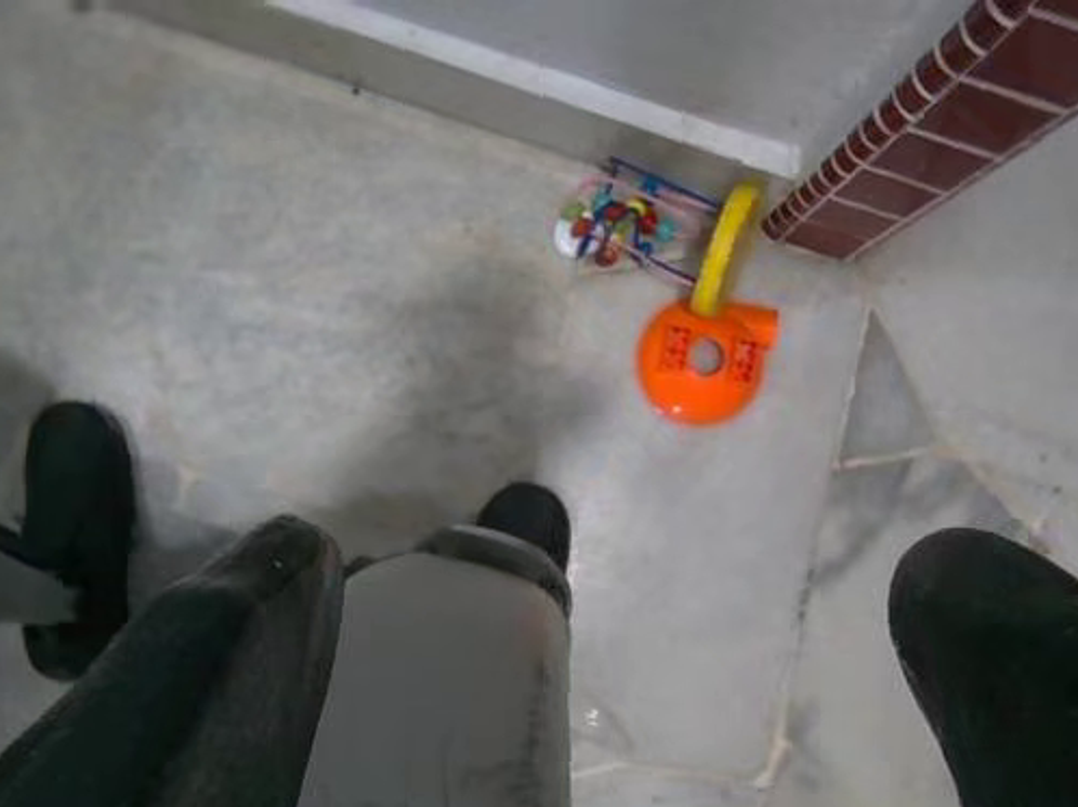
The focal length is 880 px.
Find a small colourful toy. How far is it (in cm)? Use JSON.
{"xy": [704, 345], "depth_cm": 59.0}
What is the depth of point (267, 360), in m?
0.616
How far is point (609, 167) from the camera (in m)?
0.591
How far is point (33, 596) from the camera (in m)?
0.569
